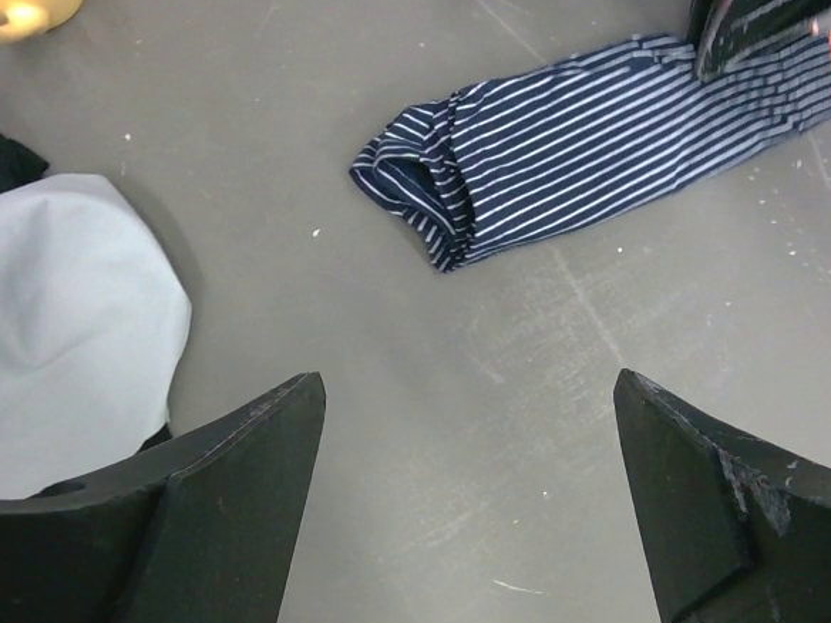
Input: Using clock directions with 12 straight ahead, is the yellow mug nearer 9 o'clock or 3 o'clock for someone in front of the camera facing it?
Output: 3 o'clock
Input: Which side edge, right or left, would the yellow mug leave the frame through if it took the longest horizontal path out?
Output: right
